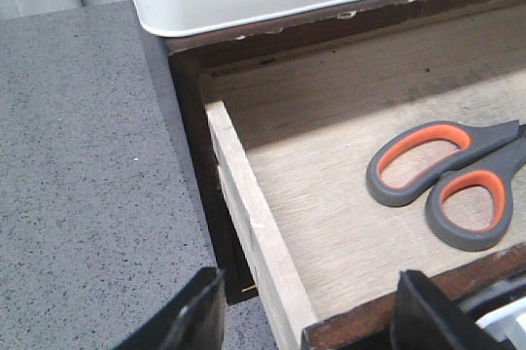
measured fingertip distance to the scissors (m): 0.188
